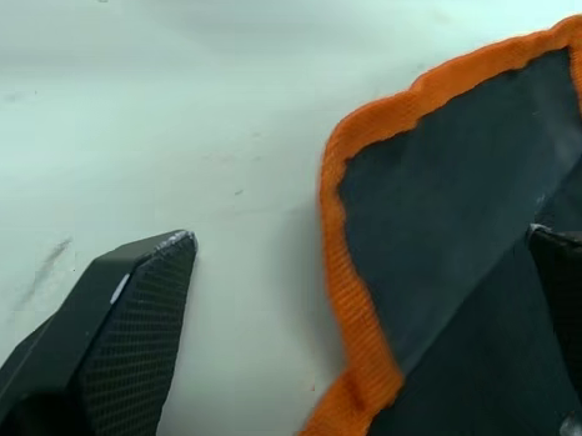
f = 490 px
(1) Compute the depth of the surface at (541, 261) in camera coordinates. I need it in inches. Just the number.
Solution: 3.5
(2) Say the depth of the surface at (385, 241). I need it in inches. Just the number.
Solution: 4.1
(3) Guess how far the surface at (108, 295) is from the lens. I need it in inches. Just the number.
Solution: 2.7
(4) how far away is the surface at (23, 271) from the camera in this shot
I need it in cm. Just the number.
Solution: 9.4
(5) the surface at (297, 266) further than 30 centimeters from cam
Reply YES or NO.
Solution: NO
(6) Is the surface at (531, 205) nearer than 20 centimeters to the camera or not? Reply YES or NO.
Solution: YES
